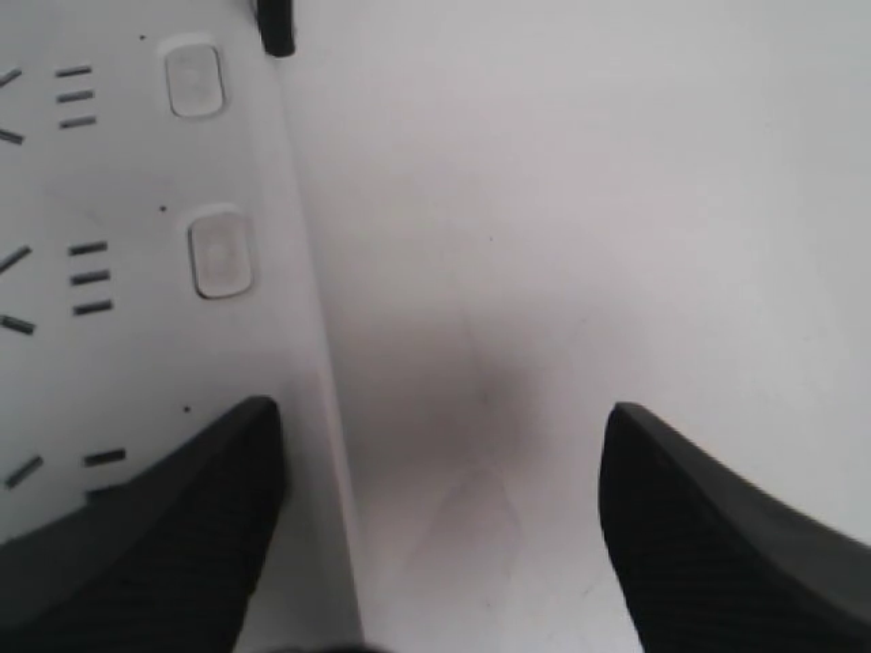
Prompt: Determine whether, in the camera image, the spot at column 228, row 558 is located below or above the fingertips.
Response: below

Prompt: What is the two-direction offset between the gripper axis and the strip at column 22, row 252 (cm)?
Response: left by 7.9 centimetres, up by 3.7 centimetres

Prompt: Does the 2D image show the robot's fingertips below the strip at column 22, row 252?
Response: yes

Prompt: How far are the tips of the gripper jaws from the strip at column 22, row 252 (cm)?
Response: around 9.0 centimetres

